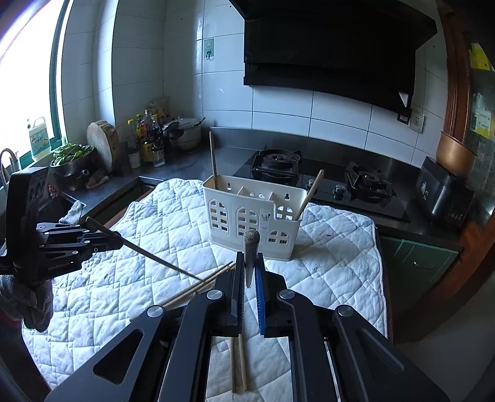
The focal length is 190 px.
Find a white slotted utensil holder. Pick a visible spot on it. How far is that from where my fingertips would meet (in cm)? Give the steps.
Where the fingertips would meet: at (248, 263), depth ≈ 12.9 cm
White slotted utensil holder: at (243, 204), depth ≈ 33.5 cm
Ahead = object depth - fingertip depth = 33.5 - 12.9 = 20.6 cm
Right of the fingertips ≈ -0.7 cm
Down from the fingertips ≈ -4.7 cm
Total distance = √(ahead² + right² + down²) = √(20.6² + (-0.7)² + (-4.7)²) = 21.1 cm
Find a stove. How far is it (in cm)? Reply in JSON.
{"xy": [355, 187], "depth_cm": 70.3}
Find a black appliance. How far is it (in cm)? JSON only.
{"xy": [315, 57], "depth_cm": 63.5}
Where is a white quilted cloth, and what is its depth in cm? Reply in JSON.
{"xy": [334, 267], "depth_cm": 37.0}
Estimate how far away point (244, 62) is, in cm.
75.5
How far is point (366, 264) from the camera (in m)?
0.360
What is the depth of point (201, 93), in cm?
99.7
